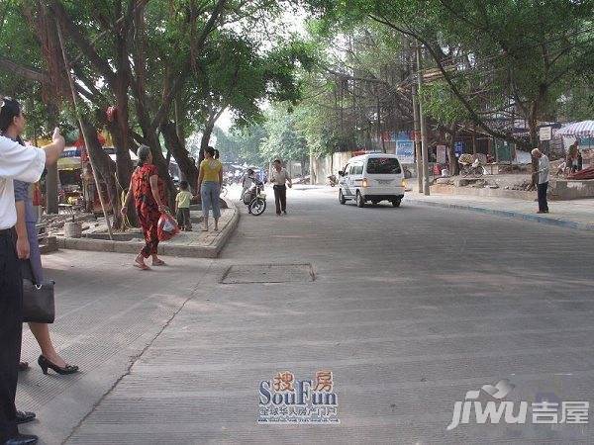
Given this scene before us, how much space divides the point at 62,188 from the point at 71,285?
64.5ft

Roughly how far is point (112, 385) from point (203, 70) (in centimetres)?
1474

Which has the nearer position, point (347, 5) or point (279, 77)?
point (347, 5)

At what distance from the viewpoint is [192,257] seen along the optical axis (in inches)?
413

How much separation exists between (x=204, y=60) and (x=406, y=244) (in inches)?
379

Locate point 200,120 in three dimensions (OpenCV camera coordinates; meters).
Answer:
(-4.00, -4.24, 25.78)

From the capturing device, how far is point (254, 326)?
18.8 ft

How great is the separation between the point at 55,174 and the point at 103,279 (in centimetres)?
1264

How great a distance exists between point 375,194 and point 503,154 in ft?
77.1

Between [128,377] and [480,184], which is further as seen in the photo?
[480,184]

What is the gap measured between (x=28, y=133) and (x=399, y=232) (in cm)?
1307

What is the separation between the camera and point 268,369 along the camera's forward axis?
4.48m

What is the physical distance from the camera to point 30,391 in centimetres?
416

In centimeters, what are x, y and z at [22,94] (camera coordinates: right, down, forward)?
(-811, -379, 1839)

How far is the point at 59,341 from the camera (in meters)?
5.34

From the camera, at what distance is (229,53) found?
56.3 ft

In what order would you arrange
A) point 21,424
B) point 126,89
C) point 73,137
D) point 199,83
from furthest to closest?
point 73,137 → point 199,83 → point 126,89 → point 21,424

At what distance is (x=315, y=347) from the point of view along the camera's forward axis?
16.3 ft

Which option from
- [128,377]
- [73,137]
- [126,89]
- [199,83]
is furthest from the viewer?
[73,137]

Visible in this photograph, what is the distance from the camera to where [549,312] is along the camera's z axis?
19.6 ft

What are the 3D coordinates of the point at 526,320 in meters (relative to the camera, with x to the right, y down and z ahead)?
(2.08, 0.90, 5.66)

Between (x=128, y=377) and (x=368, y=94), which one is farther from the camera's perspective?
(x=368, y=94)

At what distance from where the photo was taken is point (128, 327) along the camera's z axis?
5820 millimetres
